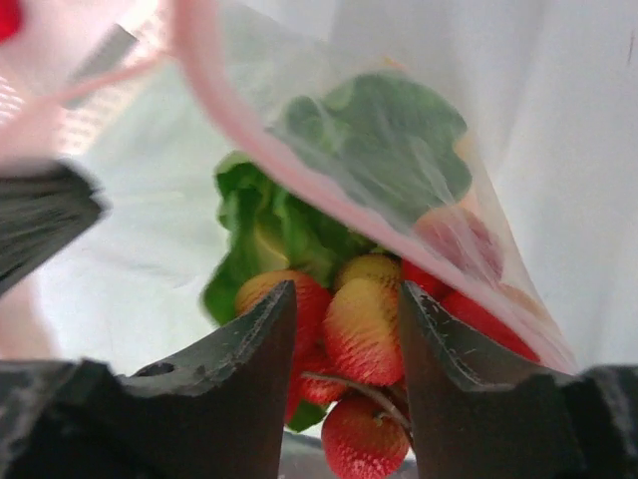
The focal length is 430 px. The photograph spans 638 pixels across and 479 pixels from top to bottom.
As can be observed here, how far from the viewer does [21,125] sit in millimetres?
99

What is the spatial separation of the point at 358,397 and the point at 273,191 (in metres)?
0.10

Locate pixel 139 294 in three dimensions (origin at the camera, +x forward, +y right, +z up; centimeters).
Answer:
(44.2, -18.0, -5.6)

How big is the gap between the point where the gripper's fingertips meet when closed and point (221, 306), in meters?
0.06

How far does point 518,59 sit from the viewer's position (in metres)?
0.35

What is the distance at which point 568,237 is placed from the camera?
352 mm

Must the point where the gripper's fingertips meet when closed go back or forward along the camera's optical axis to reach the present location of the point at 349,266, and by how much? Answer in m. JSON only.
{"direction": "forward", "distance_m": 0.037}

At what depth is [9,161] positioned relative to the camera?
0.10m

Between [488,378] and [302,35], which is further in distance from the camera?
[302,35]

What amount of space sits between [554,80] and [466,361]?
0.36m

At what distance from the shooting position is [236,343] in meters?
0.09

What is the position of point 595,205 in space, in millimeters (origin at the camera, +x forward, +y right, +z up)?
(346, 235, 29)

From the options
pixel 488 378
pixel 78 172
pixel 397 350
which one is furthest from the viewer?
pixel 397 350

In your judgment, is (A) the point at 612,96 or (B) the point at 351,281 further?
(A) the point at 612,96

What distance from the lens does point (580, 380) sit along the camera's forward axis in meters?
0.04

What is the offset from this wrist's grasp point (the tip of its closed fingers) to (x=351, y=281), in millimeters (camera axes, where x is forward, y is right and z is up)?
(25, 3, 1)

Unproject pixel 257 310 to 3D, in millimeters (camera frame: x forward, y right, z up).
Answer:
(113, -16, -19)

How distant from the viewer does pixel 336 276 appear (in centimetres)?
18.8

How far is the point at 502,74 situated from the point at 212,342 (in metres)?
0.36

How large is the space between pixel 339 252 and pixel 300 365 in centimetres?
5.2

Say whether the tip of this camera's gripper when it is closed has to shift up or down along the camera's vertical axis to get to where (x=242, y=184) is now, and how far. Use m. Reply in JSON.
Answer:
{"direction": "up", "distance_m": 0.042}

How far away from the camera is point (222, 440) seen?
65mm

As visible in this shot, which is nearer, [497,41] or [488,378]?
[488,378]

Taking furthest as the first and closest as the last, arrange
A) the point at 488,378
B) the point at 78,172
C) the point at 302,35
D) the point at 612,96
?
the point at 302,35, the point at 612,96, the point at 78,172, the point at 488,378

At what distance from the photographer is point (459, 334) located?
0.10 metres

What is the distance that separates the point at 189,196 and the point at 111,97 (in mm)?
111

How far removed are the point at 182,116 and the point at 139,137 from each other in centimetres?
5.0
